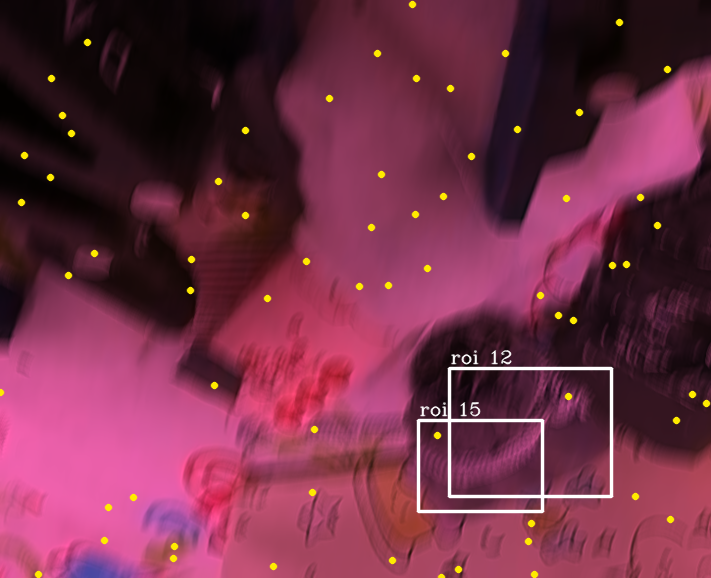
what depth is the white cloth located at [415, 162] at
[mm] 92mm.
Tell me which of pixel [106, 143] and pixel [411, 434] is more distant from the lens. Pixel [411, 434].
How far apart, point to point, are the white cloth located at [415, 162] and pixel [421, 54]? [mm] 17mm.
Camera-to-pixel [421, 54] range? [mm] 89mm.
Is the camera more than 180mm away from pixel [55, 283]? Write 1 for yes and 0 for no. 0
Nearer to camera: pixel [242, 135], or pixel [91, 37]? Pixel [91, 37].
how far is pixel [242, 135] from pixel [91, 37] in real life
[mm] 32mm.
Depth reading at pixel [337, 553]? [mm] 174mm.
